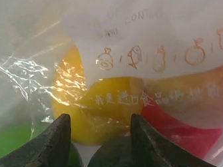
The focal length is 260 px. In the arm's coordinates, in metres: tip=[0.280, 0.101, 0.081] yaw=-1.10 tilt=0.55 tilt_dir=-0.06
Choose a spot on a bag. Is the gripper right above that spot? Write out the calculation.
Bag: pixel (21, 49)
Going straight down, the gripper lands at: (97, 115)
Gap right in the image ≈ -0.037 m
Gap up in the image ≈ 0.024 m
Image right, in the arm's axes = (cos(yaw), sin(yaw)) = (cos(-1.10), sin(-1.10)) = (0.454, -0.891)
Image up, in the arm's axes = (-sin(yaw), cos(yaw)) = (0.891, 0.454)
Move = gap right * image right + gap up * image up = -0.037 * (0.454, -0.891) + 0.024 * (0.891, 0.454) = (0.005, 0.044) m
New position = tip + move = (0.280, 0.101) + (0.005, 0.044) = (0.285, 0.145) m
Length of the move = sqrt(0.005^2 + 0.044^2) = 0.044 m
Lined up (within 0.02 m)? 0.044 >= 0.02, so no
